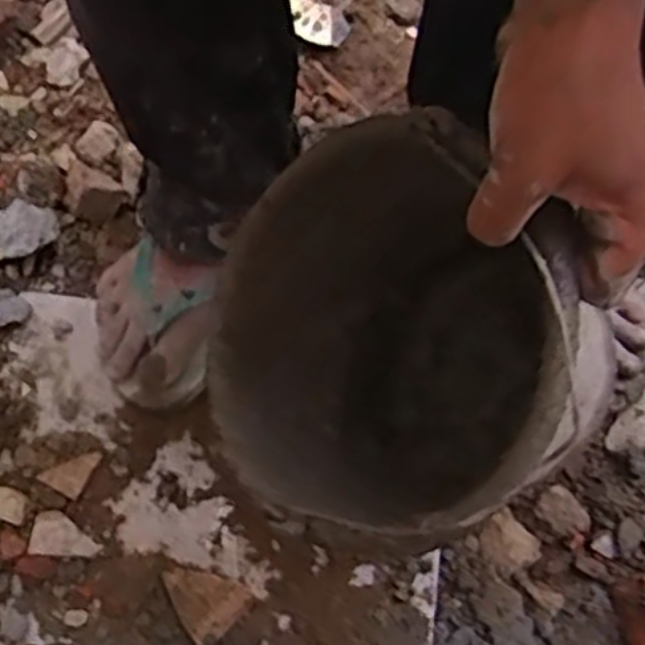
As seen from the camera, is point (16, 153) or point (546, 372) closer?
point (546, 372)

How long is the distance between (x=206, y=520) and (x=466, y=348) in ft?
0.85

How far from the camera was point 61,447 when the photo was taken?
74.5 centimetres

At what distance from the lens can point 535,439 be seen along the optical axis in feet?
1.34

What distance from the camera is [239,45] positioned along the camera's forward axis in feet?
2.20

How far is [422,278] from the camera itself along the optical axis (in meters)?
0.62

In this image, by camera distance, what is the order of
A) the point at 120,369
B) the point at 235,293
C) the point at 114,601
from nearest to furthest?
1. the point at 235,293
2. the point at 114,601
3. the point at 120,369

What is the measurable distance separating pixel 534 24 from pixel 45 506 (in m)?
0.52

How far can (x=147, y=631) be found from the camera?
0.68 meters

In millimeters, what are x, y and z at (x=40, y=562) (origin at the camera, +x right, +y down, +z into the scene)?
(-215, 183, 693)

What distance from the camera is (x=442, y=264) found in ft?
2.03

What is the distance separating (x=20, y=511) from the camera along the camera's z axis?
0.71 meters

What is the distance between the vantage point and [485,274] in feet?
2.05

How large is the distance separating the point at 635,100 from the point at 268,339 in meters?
0.27

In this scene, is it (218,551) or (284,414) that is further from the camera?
(218,551)

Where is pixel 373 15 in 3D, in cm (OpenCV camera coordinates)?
(5.6, -33.0, 101.7)

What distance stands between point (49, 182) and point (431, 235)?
0.43 metres

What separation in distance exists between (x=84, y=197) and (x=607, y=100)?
23.02 inches

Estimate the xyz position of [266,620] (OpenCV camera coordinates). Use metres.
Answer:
(-0.043, 0.225, 0.680)

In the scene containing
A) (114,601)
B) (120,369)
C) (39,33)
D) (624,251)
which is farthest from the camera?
(39,33)

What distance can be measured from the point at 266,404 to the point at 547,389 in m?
0.21

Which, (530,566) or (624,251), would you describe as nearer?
(624,251)

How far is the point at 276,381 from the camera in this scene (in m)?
0.58
